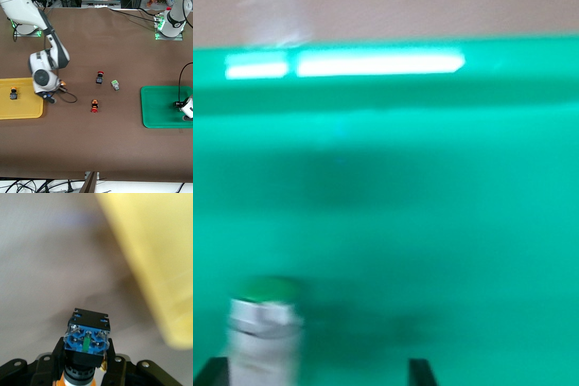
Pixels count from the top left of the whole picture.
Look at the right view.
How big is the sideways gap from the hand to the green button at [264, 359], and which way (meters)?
left: 0.027 m
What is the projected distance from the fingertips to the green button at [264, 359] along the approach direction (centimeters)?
2.6 cm
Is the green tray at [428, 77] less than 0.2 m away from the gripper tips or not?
yep
